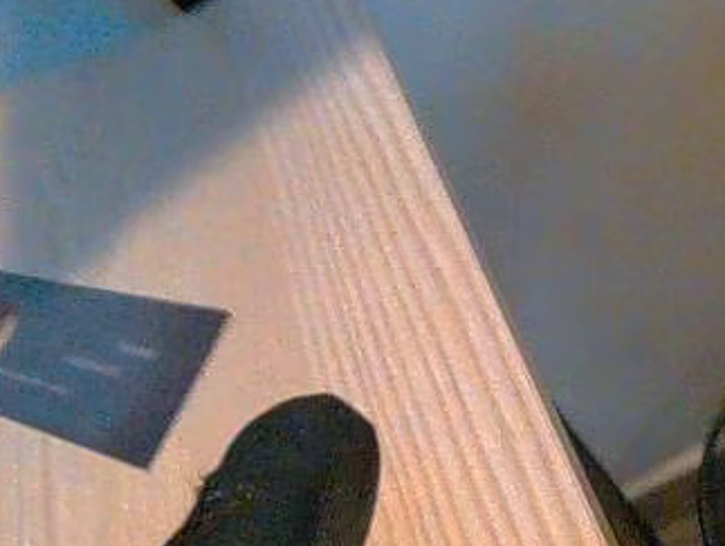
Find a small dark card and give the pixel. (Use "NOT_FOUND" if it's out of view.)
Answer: (68, 365)
